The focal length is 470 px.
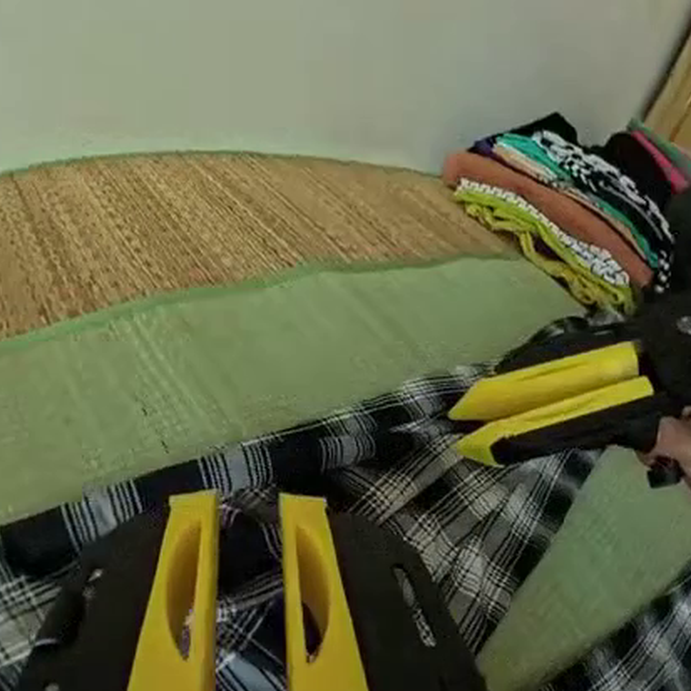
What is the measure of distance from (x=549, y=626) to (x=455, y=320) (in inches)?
13.79

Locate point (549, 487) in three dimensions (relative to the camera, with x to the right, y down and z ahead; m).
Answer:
(0.187, 0.114, 0.395)

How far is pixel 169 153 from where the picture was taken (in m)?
0.660

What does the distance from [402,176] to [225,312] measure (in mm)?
675

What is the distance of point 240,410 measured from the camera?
1.089 feet

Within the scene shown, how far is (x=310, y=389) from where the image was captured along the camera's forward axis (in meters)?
0.375

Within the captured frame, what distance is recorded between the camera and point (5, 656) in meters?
0.147

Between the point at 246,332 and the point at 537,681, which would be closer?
the point at 537,681

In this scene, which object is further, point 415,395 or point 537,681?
point 415,395

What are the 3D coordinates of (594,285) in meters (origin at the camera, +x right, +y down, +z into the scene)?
(0.421, -0.126, 0.775)

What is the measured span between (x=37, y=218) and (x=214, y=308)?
0.808ft

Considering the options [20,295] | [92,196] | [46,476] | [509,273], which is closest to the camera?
[46,476]

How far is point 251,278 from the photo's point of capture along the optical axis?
1.551 feet

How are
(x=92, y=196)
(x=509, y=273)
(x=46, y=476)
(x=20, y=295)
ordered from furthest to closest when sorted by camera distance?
(x=509, y=273), (x=92, y=196), (x=20, y=295), (x=46, y=476)

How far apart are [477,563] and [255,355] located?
233 millimetres

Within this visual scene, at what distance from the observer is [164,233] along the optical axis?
0.492m

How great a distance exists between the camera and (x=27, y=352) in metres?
0.306

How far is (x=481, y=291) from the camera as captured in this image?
2.137ft

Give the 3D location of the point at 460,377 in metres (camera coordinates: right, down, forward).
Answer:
(0.111, 0.027, 0.456)

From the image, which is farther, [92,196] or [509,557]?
[92,196]

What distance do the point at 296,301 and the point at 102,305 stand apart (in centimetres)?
18.0

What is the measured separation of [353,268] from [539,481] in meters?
0.309

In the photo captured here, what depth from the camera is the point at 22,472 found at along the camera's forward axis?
234 mm
